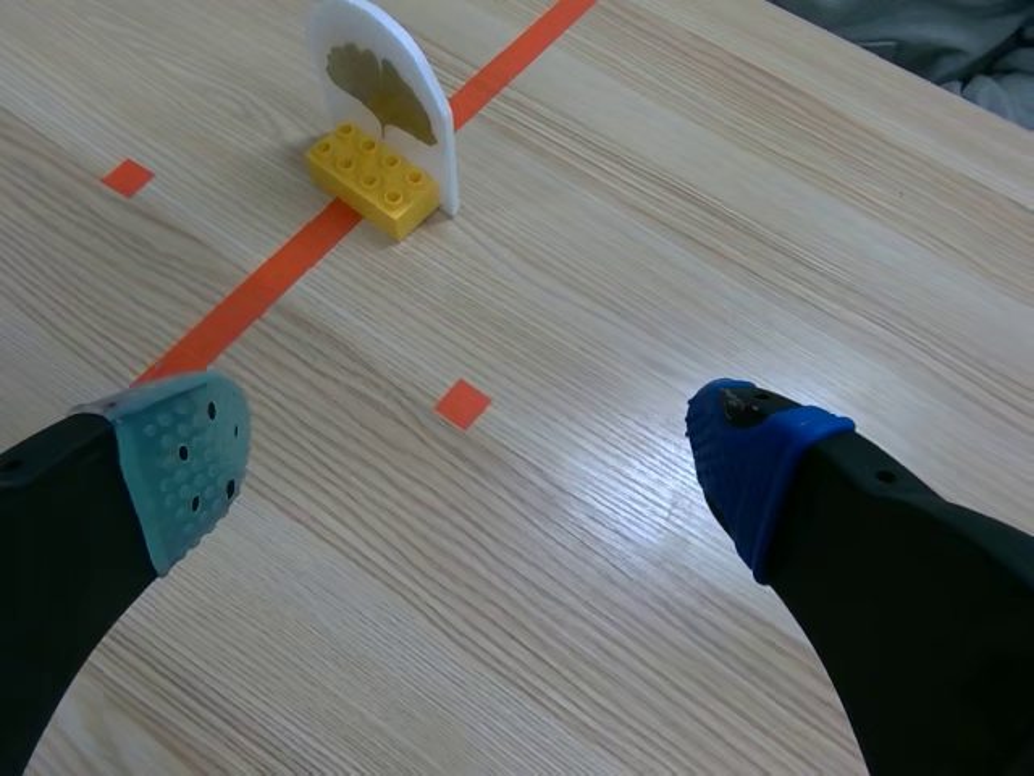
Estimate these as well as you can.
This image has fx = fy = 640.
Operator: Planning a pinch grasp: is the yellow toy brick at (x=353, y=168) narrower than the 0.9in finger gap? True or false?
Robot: False.
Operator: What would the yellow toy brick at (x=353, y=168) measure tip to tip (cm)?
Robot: Estimated 6.8cm.
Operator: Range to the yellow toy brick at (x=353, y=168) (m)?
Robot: The camera is 0.322m from the yellow toy brick at (x=353, y=168).
